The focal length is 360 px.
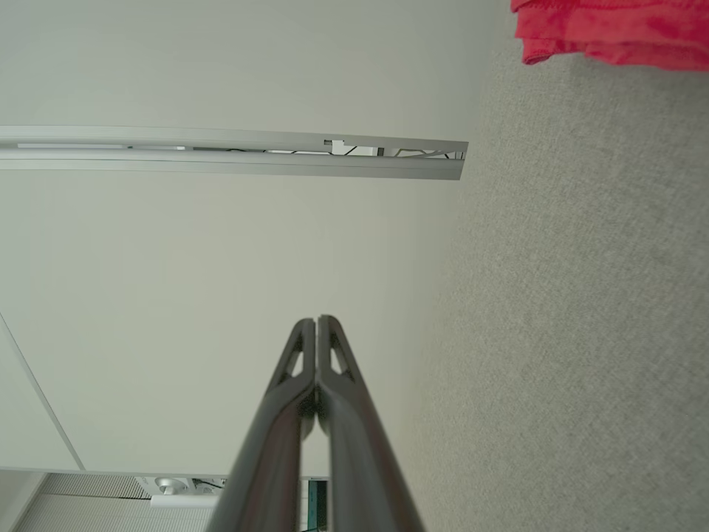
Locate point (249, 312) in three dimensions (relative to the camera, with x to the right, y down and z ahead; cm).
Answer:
(-24.4, 10.7, 81.8)

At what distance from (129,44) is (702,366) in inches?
29.61

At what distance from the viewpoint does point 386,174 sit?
2.282 feet

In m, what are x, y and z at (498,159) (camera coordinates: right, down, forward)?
(0.113, -0.084, 0.310)

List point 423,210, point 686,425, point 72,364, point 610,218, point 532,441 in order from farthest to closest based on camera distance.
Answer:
point 72,364 → point 423,210 → point 532,441 → point 610,218 → point 686,425

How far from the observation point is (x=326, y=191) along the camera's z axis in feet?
2.306

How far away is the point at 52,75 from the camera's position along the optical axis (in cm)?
56.7

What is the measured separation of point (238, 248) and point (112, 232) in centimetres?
25.5

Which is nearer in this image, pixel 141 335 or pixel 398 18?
pixel 398 18

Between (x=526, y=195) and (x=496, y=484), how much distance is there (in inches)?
8.13

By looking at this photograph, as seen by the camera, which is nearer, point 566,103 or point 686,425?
point 686,425

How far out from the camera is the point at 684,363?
14.6 centimetres

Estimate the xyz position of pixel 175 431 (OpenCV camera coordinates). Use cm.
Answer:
(-53.1, 49.2, 99.1)

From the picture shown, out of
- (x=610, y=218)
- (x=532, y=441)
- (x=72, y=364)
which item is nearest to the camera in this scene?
(x=610, y=218)

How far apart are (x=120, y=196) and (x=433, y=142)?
23.29 inches

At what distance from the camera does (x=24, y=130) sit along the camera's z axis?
590mm

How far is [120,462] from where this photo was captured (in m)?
1.039

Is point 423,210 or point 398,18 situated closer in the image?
point 398,18

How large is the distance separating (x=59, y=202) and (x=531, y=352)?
0.835 meters

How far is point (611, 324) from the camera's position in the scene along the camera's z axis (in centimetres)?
18.1

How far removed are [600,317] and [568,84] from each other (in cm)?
13.4

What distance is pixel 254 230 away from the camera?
0.728m

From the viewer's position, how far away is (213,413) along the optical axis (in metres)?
0.968
